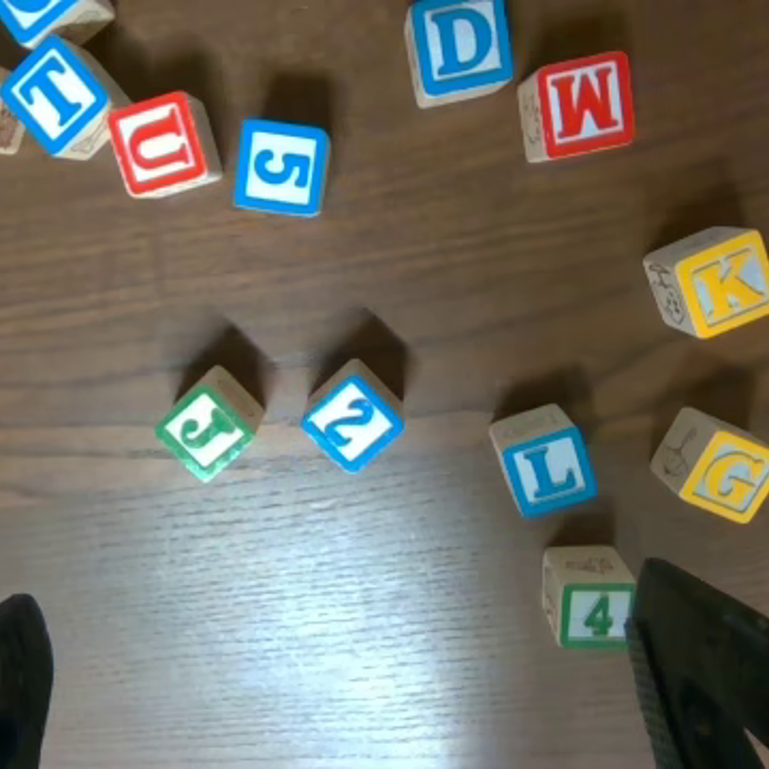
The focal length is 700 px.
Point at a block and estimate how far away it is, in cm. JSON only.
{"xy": [716, 466], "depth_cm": 25.9}
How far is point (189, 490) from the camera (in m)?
0.31
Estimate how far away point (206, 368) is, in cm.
29.5
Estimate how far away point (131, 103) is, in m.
0.26
